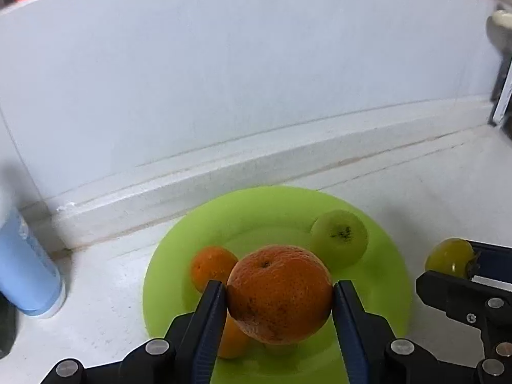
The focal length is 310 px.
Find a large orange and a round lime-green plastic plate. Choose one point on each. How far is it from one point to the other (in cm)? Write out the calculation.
Large orange: pixel (278, 291), depth ≈ 10.3 cm
Round lime-green plastic plate: pixel (301, 381), depth ≈ 19.4 cm
Offset across the image ≈ 9.3 cm
Depth offset = 19.4 − 10.3 = 9.1 cm
Straight-line distance = √(offset across the image² + depth offset²) = √(9.3² + 9.1²) = 13.0 cm
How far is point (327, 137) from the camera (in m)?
0.356
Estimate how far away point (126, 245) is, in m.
0.294
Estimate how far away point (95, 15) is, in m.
0.176
